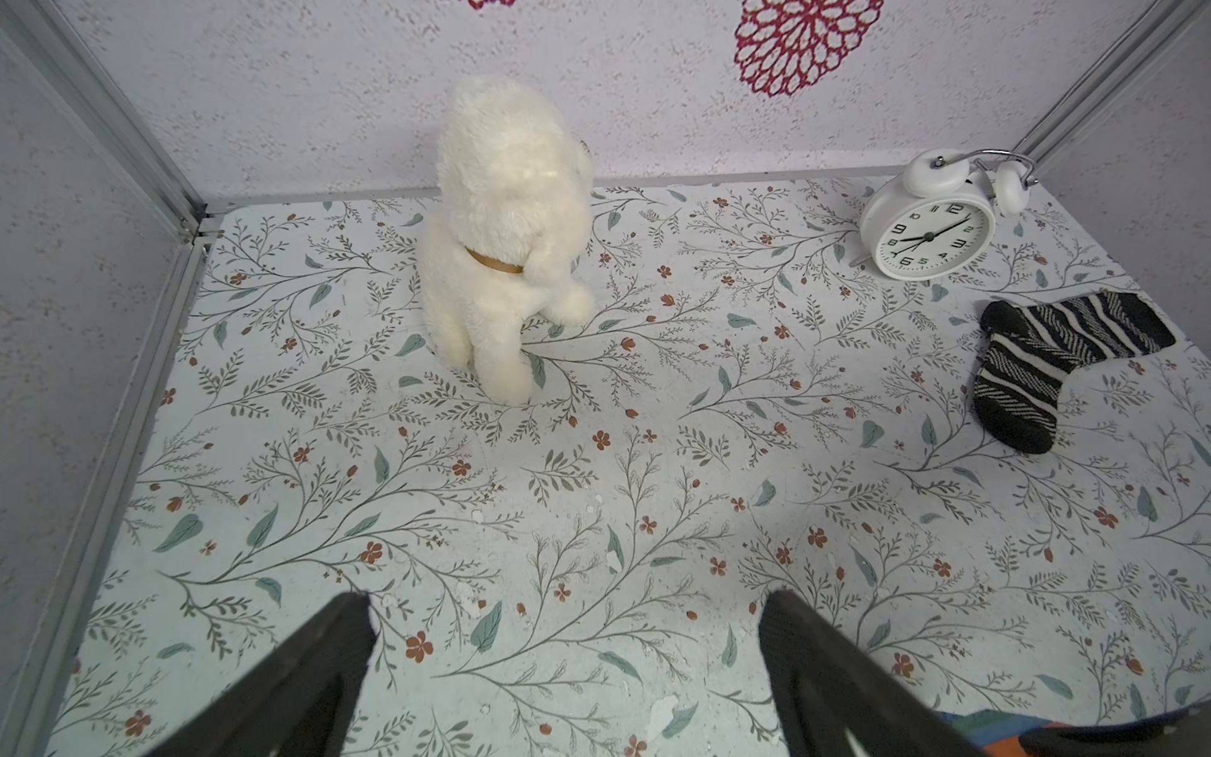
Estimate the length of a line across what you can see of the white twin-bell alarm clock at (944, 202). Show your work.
Actual span ~ 11.3 cm
Edges: (910, 163), (983, 246)
Span in pixels = sqrt((983 - 910)**2 + (246 - 163)**2) = 111 px
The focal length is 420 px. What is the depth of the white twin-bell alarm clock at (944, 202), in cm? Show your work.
Distance from the camera = focal length * actual span / span in pixels = 420 * 11.3 / 111 = 42.8 cm
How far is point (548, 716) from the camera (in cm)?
29.1
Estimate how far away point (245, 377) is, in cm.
39.2
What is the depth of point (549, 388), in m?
0.41
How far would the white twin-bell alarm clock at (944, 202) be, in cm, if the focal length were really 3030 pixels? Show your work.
Distance from the camera = focal length * actual span / span in pixels = 3030 * 11.3 / 111 = 308.5 cm
